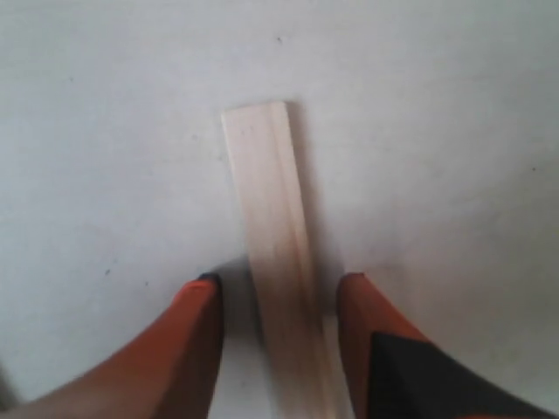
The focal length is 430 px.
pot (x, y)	not in the image
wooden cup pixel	not found
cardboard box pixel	cardboard box not visible
